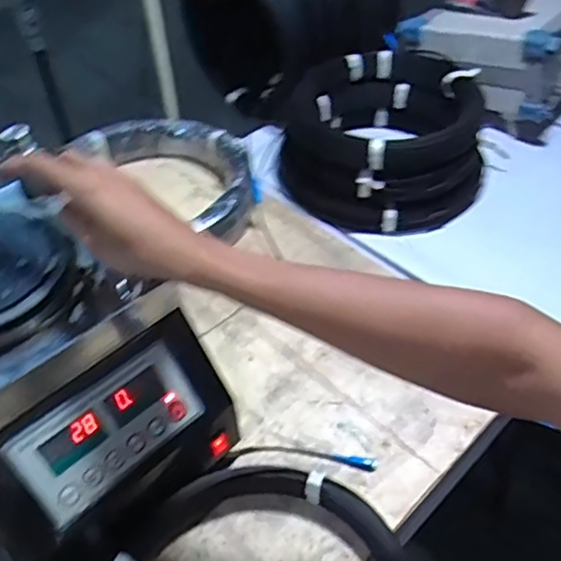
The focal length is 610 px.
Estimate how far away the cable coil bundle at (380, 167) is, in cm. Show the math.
Edge pixels: (278, 157), (484, 159)
True size ≈ 33.4 cm
Size in pixels = √((484 - 278)² + (159 - 157)²) = 206 px
Distance = focal length · true size / size in pixels = 610 · 33.4 / 206 = 98.9 cm
